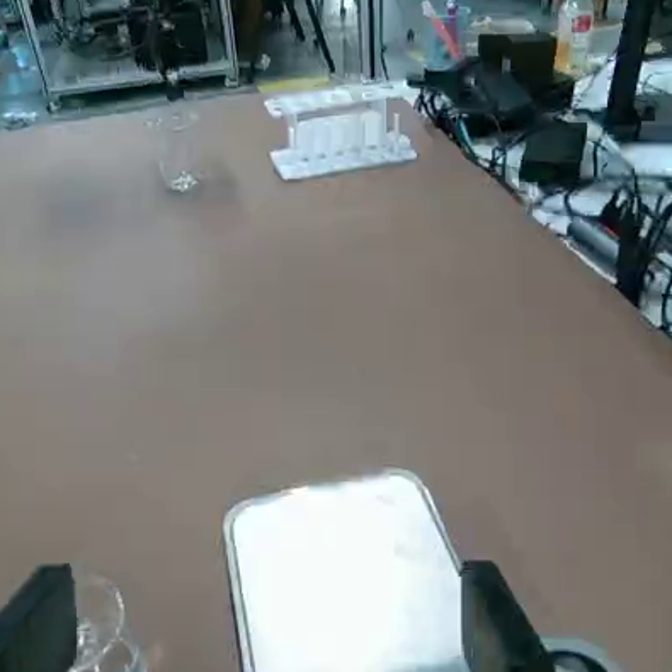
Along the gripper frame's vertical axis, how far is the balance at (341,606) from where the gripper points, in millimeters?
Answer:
136 millimeters down
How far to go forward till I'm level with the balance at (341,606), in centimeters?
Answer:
22.5 centimeters
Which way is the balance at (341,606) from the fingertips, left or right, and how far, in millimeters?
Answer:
26 millimeters right
